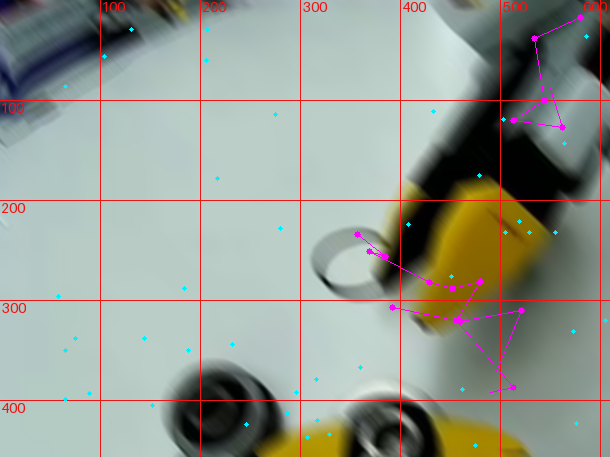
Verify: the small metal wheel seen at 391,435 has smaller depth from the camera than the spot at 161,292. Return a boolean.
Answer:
True
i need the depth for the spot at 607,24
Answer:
Depth: 109 mm.
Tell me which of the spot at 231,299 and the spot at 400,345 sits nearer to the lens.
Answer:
The nearer one is the spot at 400,345.
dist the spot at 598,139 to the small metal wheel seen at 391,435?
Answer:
Roughly 124 mm in a straight line.
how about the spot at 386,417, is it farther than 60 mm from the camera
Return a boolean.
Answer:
True
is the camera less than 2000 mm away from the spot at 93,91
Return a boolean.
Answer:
True
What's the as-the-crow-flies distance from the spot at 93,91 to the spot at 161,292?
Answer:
Looks like 644 mm.
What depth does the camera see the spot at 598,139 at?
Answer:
About 96 mm.
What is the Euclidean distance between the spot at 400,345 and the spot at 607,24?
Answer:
~168 mm
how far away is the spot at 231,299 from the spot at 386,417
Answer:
Around 108 mm.
